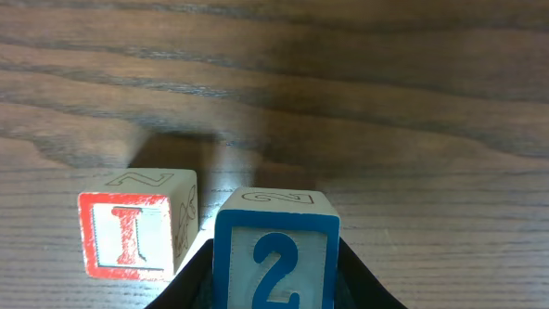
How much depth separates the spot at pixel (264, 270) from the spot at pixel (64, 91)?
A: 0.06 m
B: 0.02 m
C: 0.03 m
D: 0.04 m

D

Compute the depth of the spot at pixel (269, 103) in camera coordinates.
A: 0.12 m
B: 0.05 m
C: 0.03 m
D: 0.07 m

A

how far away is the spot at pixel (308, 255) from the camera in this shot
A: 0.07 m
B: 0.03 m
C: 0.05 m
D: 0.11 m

A

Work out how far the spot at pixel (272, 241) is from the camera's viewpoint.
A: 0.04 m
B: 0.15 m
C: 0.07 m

C

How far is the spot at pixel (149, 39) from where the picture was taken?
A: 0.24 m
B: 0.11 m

B

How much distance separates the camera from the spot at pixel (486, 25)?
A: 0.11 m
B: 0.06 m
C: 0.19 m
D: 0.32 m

A

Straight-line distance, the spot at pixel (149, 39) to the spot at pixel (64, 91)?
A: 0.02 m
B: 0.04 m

B

